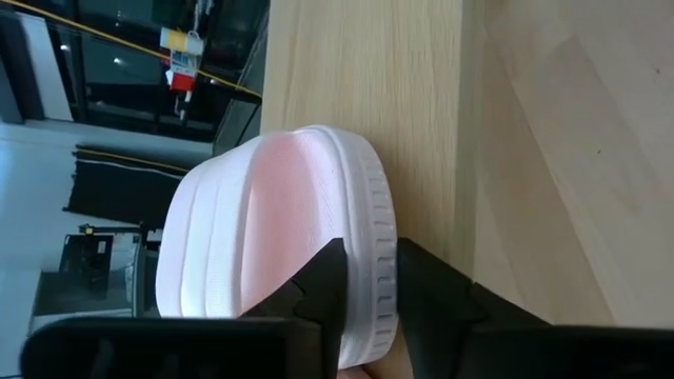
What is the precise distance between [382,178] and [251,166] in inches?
2.14

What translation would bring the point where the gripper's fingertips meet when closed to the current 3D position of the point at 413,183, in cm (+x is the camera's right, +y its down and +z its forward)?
(1.4, -2.2, 0.5)

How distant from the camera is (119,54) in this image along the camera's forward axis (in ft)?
11.129

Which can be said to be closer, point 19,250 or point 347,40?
point 347,40

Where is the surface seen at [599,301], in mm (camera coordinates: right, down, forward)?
(148, 62, 192)

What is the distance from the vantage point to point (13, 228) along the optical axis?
356.0 centimetres

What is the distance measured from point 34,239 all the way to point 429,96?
4860 mm

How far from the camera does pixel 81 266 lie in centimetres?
254.6

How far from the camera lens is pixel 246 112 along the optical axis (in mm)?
3795

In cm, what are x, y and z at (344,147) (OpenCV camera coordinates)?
(0.2, -1.6, 11.8)

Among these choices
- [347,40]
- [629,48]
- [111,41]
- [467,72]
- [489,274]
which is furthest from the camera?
[111,41]

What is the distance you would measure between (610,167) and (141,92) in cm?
437.7

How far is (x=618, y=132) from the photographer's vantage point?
19.1cm

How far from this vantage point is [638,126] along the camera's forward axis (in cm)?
18.3

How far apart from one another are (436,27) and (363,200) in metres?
0.061

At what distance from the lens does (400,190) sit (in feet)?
0.392

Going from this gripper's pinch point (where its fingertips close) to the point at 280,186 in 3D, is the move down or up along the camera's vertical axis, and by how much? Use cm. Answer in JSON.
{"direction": "up", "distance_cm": 2.2}

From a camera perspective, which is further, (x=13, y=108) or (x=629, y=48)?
(x=13, y=108)

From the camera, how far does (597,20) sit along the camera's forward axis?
205 millimetres

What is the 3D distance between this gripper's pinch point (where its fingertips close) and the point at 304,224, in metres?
0.027

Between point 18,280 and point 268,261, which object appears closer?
point 268,261

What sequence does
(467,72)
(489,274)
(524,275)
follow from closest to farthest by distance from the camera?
(467,72) → (524,275) → (489,274)

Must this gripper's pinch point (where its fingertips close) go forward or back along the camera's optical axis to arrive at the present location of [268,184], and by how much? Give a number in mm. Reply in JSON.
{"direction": "forward", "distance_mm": 25}

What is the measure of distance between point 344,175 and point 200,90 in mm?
2516

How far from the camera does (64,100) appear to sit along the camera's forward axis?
3.618 meters

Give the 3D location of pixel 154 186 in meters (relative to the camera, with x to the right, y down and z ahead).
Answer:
(-2.131, -0.075, 3.893)

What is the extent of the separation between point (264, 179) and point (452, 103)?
0.075 metres
